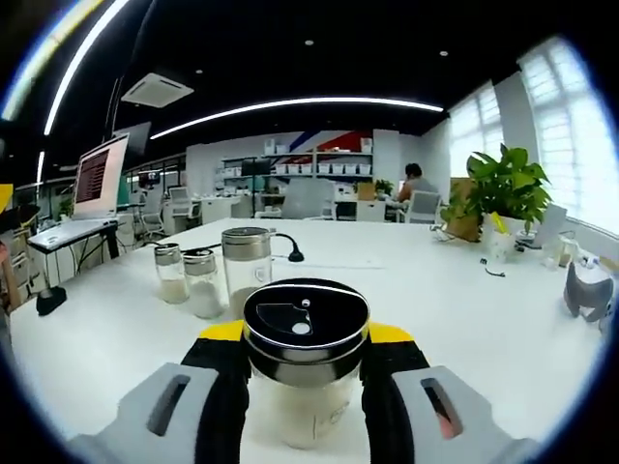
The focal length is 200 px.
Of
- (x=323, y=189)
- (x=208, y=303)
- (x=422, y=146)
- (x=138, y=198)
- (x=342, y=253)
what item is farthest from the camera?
(x=422, y=146)

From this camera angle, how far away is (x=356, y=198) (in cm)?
290.7

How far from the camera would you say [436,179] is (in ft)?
12.299

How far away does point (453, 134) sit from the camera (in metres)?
2.853

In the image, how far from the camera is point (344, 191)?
10.364 ft

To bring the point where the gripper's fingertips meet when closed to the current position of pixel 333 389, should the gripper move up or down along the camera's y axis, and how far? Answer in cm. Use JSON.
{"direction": "down", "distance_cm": 1.9}

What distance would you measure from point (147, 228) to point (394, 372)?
310.5cm

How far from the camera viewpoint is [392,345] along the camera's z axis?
7.7 centimetres

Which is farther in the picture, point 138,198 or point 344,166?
point 344,166

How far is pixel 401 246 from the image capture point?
603 millimetres

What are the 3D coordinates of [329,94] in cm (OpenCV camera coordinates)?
(39.5, -246.6, 306.0)

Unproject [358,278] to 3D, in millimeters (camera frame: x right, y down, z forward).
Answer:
(100, 93, 384)

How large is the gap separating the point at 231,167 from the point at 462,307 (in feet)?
18.604

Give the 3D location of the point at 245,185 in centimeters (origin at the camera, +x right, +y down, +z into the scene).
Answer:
(-165.4, -123.9, 518.8)

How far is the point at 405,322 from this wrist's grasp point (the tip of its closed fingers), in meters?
0.176

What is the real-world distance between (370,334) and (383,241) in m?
0.617

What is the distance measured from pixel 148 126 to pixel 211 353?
2.020 meters

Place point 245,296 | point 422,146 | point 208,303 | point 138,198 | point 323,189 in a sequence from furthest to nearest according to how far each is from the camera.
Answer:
1. point 422,146
2. point 138,198
3. point 323,189
4. point 208,303
5. point 245,296

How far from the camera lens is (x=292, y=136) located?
501.3cm

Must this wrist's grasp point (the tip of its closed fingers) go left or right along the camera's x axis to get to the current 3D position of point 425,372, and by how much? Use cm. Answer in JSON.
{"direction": "right", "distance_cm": 3.2}

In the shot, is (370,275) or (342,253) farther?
(342,253)

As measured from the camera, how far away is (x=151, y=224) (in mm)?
2292

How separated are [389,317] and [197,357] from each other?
25.4 centimetres

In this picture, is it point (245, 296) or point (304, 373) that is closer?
point (304, 373)

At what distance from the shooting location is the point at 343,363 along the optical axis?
0.073m

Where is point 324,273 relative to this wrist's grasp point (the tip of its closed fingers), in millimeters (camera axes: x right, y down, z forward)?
(24, 30, 287)

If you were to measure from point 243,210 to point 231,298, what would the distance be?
157.85 inches
